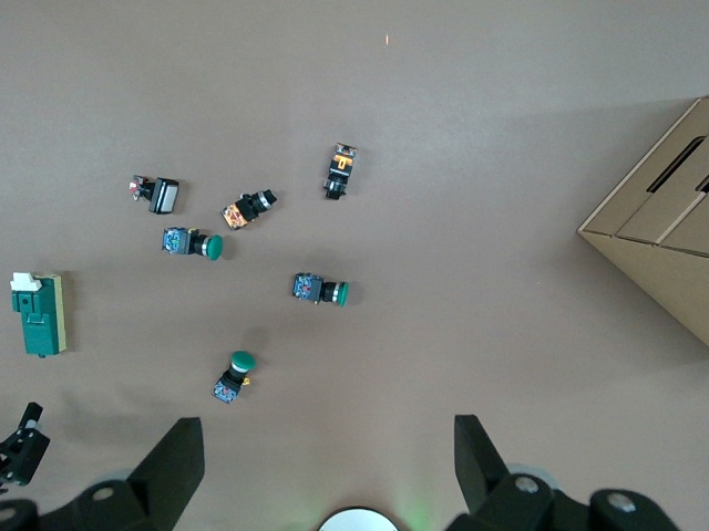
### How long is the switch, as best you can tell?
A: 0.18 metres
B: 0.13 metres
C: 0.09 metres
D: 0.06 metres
B

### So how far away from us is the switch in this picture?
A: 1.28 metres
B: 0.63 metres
B

